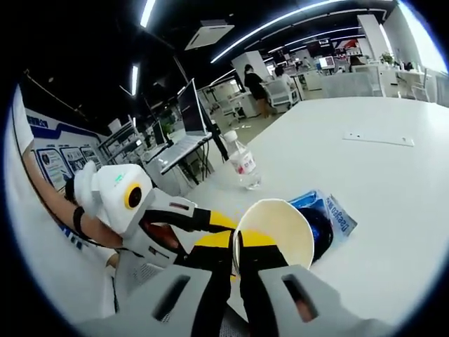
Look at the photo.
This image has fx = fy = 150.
To grasp the bottle at (x=240, y=156), the gripper must open about 5.7 cm.
Along the camera's viewing axis, the bottle at (x=240, y=156) is 37.1 cm out.
